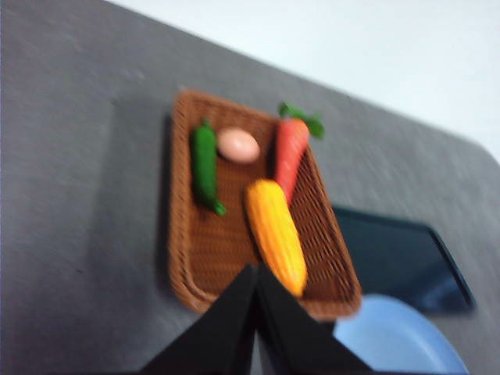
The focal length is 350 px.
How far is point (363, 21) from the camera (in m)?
0.753
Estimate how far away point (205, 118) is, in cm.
47.3
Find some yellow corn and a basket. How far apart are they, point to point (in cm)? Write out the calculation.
Yellow corn: at (271, 222), depth ≈ 38.7 cm
Basket: at (211, 246), depth ≈ 38.6 cm
Gap in the image plane ≈ 7.1 cm
Depth gap = 38.7 - 38.6 = 0.1 cm
Distance = √(gap in the image plane² + depth gap²) = √(7.1² + 0.1²) = 7.1 cm
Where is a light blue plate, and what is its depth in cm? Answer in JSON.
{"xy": [389, 335], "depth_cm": 42.3}
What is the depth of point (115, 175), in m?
0.397
